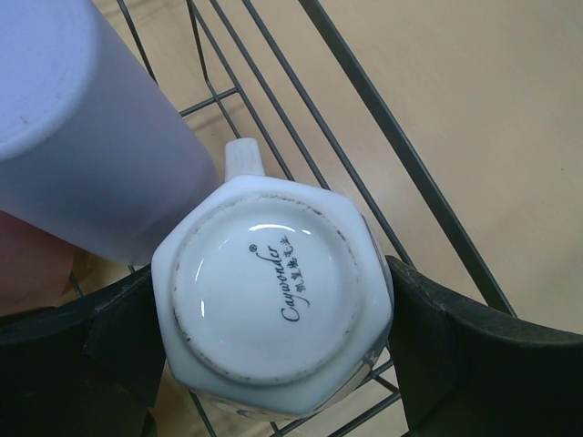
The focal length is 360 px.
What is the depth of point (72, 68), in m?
0.082
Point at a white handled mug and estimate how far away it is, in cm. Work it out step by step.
Pixel: (272, 292)
Endpoints: (170, 233), (375, 361)
Size in the image = √((375 - 170)² + (361 - 233)²) = 242 px
True size ≈ 6.2 cm
Depth = focal length · true size / size in the image = 360 · 6.2 / 242 = 9.2 cm
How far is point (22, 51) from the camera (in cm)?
8.1
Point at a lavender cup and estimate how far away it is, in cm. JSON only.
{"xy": [82, 137], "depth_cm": 8.8}
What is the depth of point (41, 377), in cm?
6.7
